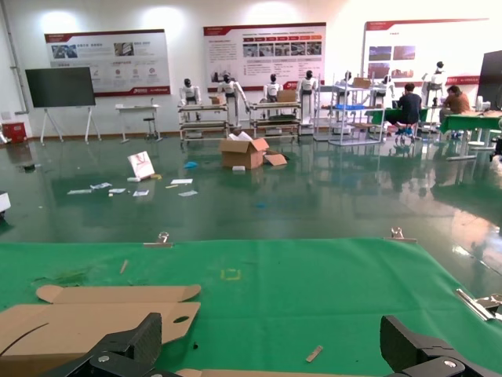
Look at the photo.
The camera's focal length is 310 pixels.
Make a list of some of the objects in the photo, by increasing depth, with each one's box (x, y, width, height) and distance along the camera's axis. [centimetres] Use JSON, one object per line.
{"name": "open cardboard box", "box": [0, 285, 201, 92], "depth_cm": 41.4}
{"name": "small cardboard scrap", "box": [128, 151, 27, 29], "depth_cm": 383.1}
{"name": "flattened brown cardboard box", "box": [220, 138, 49, 31], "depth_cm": 415.2}
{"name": "wall poster board", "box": [362, 19, 127, 67], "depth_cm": 608.4}
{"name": "red box", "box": [2, 123, 25, 21], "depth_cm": 612.6}
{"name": "wall poster board", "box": [45, 29, 125, 68], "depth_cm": 617.3}
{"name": "black television screen", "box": [26, 68, 70, 40], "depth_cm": 619.6}
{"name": "wall poster board", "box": [203, 23, 123, 68], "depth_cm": 635.2}
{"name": "white humanoid robot", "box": [217, 75, 32, 52], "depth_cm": 638.9}
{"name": "white humanoid robot", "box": [180, 79, 22, 43], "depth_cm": 643.2}
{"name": "white humanoid robot", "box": [296, 70, 22, 65], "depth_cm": 651.2}
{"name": "white desk", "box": [115, 104, 47, 40], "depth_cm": 653.9}

